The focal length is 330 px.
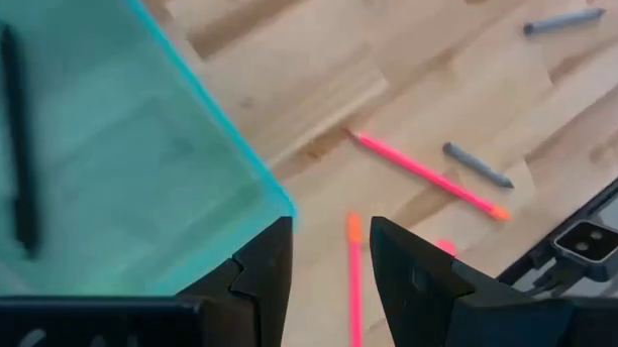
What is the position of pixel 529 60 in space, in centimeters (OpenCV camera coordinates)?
(20.1, -10.4, 29.8)

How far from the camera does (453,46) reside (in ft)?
0.903

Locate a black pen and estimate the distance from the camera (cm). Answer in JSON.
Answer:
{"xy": [18, 143], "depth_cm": 20.1}

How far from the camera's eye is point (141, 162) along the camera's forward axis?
8.85 inches

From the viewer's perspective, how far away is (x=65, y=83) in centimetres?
20.4

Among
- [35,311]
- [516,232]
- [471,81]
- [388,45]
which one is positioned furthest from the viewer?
[516,232]

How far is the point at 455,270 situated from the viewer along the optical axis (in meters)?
0.070

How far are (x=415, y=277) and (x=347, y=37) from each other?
0.712 ft

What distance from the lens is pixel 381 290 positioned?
0.095 m

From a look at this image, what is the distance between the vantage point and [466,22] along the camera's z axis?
27.4cm

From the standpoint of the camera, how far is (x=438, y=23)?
268 millimetres

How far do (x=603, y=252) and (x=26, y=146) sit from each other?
1.525 ft

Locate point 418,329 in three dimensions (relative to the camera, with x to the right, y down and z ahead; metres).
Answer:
(0.025, 0.035, 0.073)

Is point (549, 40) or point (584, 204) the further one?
point (584, 204)

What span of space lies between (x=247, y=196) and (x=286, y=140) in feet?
0.168

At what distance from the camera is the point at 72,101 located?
20.7cm

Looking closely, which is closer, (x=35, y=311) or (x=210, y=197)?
(x=35, y=311)

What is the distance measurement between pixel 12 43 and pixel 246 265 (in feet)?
0.739
